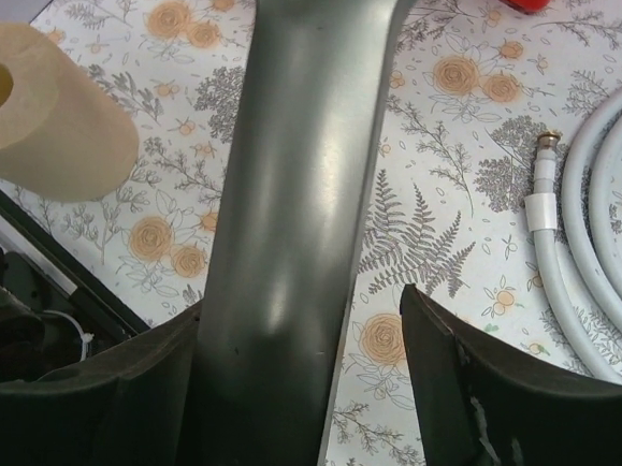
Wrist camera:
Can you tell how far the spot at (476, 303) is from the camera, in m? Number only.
0.325
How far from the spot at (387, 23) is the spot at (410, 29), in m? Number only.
0.318
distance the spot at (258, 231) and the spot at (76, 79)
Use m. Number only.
0.278
